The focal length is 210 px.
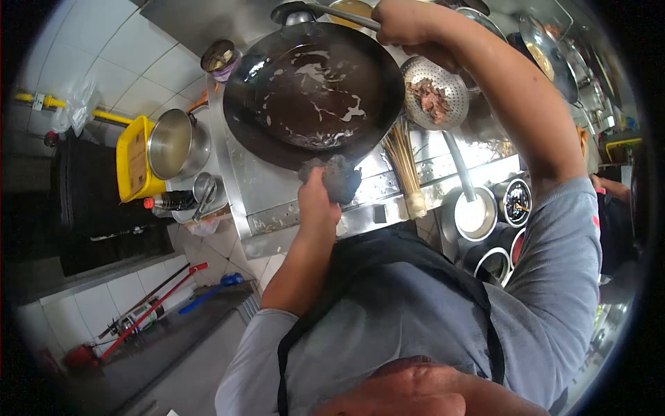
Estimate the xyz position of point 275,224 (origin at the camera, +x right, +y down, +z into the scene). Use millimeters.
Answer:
(-165, 91, 713)

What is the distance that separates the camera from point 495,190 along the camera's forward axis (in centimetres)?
55.7

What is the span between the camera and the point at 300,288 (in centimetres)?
33.2

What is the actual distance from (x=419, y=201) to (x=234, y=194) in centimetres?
60.6

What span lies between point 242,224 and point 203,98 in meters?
0.838

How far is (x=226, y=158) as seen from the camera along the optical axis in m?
0.700

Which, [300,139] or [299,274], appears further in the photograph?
[300,139]

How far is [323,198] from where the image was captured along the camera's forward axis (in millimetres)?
367

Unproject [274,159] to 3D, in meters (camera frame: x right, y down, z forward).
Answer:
(-0.104, -0.082, 0.443)

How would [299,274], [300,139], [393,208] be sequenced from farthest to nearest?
[393,208], [300,139], [299,274]

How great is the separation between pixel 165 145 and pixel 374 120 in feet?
2.751

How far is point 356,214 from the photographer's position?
636 mm

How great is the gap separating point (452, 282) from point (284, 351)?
21.5 cm

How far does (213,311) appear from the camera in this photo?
1113 mm

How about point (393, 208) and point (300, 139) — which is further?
point (393, 208)

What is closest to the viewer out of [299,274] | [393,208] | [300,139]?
[299,274]

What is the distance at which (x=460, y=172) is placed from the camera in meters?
0.507

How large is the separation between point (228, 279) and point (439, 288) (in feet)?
4.899

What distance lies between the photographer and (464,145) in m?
0.616

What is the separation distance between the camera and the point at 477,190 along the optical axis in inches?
22.21

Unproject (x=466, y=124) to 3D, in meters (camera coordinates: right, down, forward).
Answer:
(0.505, -0.260, 0.594)

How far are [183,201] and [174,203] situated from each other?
0.047m
